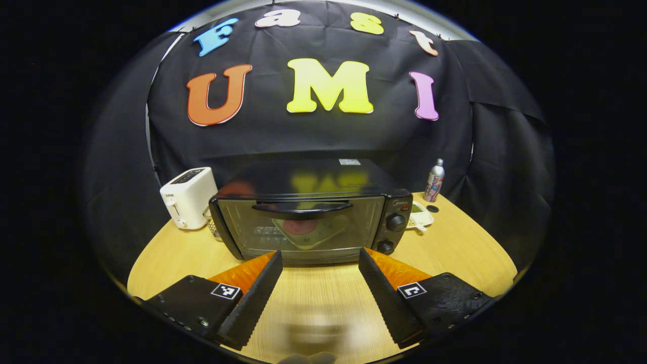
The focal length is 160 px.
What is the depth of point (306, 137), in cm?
55.5
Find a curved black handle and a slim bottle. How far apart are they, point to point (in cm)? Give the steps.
Curved black handle: pixel (295, 210), depth ≈ 20.1 cm
Slim bottle: pixel (436, 175), depth ≈ 46.8 cm
Gap across the image ≈ 44.9 cm
Depth gap = 46.8 - 20.1 = 26.7 cm
Straight-line distance = sqrt(gap across the image^2 + depth gap^2) = sqrt(44.9^2 + 26.7^2) = 52.2 cm
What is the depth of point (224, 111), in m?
0.47
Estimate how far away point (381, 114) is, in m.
0.56
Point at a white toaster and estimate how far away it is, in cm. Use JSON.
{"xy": [187, 192], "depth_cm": 31.7}
